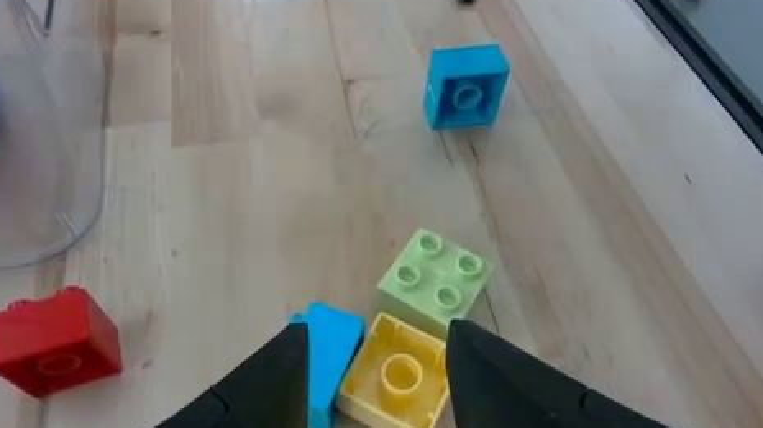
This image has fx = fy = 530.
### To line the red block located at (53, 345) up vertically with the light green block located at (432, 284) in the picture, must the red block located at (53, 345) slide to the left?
no

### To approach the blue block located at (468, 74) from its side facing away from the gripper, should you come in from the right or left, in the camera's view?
right

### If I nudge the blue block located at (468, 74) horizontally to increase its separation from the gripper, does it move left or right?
right

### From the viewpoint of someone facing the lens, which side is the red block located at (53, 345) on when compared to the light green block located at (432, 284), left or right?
right

